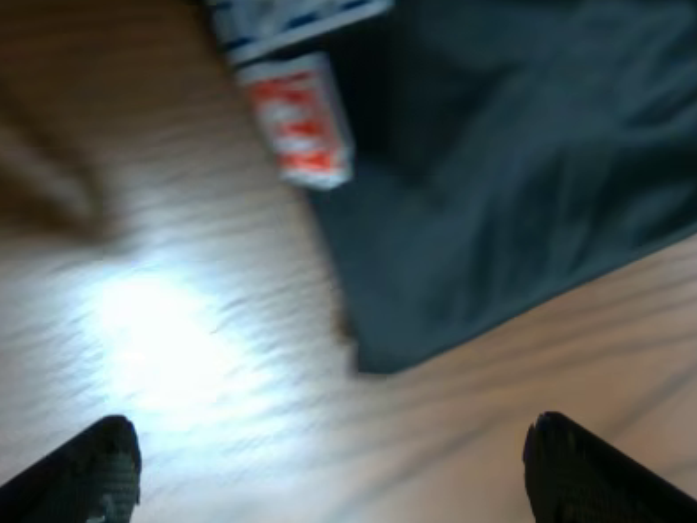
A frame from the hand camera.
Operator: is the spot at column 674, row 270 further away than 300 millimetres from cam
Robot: No
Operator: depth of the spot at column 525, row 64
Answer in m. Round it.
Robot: It's roughly 0.14 metres from the lens.
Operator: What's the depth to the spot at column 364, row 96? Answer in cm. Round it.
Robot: That's 13 centimetres.
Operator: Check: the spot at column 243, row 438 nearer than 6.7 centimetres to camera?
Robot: No
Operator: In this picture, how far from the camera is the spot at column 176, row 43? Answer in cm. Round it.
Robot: Depth: 11 centimetres.
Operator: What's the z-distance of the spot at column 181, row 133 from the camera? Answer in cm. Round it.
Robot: Depth: 12 centimetres.
